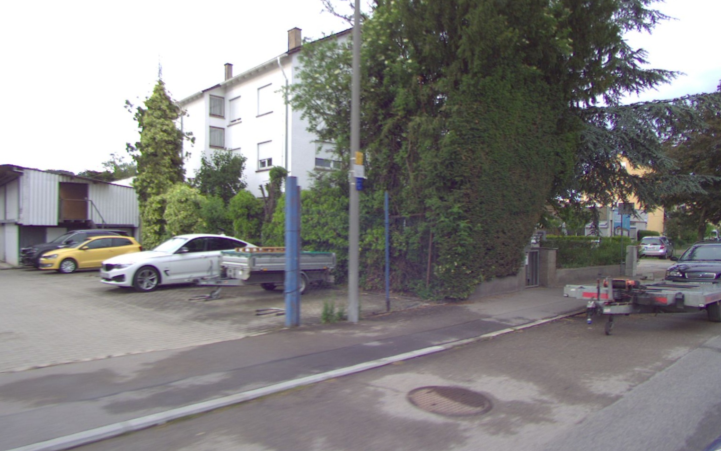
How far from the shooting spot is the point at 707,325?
8313 millimetres

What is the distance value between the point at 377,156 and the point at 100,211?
719 inches

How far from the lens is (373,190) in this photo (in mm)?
12889

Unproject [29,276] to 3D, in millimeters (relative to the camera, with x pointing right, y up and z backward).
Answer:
(-12162, -1794, -16398)

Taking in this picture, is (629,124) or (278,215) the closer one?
(629,124)

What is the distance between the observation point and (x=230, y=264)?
11.5 metres

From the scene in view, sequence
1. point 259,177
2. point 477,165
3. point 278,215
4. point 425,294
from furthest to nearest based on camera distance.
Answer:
point 259,177
point 278,215
point 425,294
point 477,165

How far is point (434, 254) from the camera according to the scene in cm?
1156

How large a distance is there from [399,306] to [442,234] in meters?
2.18

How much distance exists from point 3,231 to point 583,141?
2920 centimetres

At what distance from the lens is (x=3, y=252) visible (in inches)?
997

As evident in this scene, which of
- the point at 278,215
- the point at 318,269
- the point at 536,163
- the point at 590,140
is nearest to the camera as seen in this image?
the point at 536,163

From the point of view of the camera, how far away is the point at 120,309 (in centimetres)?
899

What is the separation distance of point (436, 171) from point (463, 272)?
86.1 inches

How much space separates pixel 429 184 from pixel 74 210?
20.4m

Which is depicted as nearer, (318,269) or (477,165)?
(477,165)

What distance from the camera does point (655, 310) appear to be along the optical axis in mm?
8068

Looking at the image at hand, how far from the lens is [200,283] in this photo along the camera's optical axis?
34.7ft

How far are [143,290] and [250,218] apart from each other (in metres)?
5.54

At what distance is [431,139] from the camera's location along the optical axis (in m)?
10.3

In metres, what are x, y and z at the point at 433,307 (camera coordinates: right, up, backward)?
(1.41, -1.55, -9.27)

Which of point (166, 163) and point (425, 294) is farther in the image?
point (166, 163)

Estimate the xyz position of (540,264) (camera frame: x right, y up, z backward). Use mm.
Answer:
(5077, -1067, -13724)
